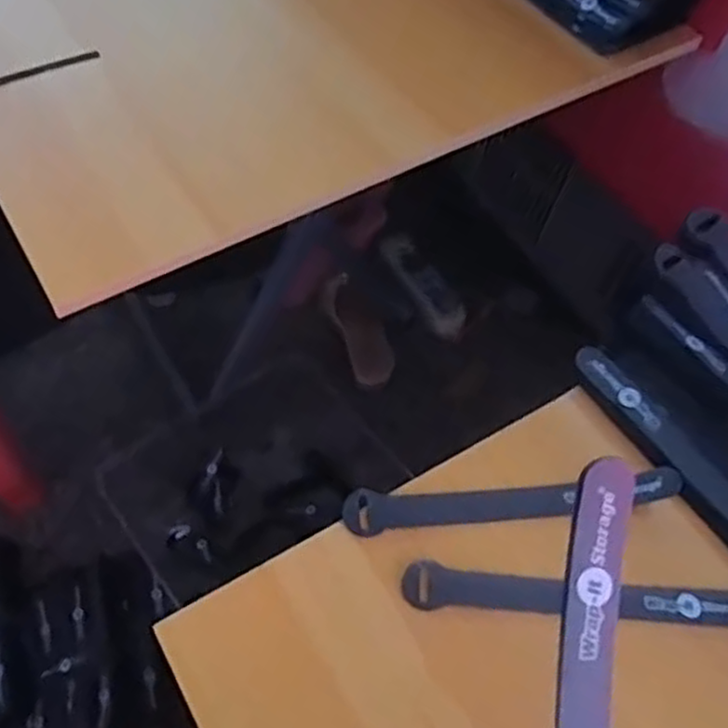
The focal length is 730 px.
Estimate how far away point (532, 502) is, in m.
0.42
